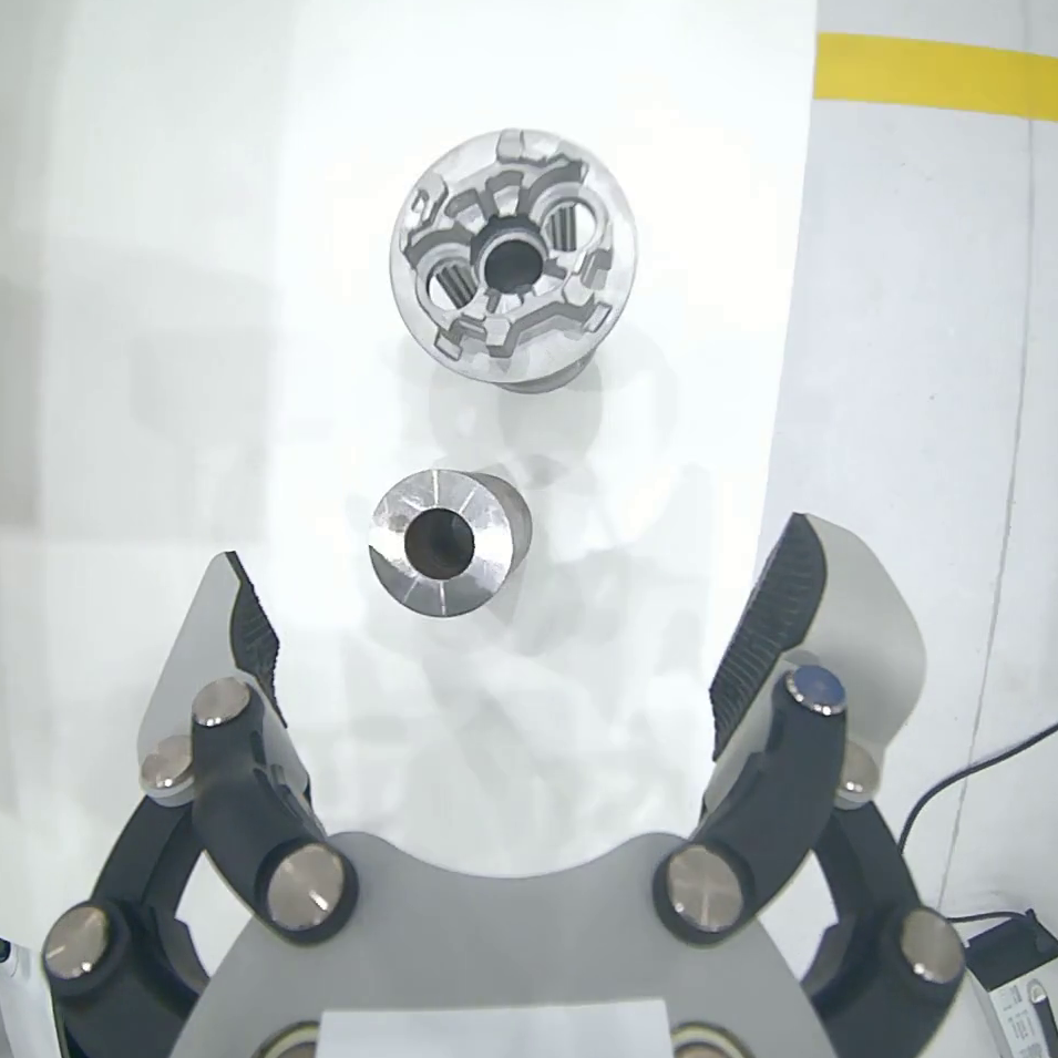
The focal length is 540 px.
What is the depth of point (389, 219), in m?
0.18
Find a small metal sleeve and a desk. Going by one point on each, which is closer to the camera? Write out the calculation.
Small metal sleeve: at (445, 557), depth ≈ 14.5 cm
Desk: at (172, 246), depth ≈ 19.6 cm
Depths: 14.5 < 19.6
Closer: small metal sleeve
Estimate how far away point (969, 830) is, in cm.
69.8
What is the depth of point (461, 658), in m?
0.19
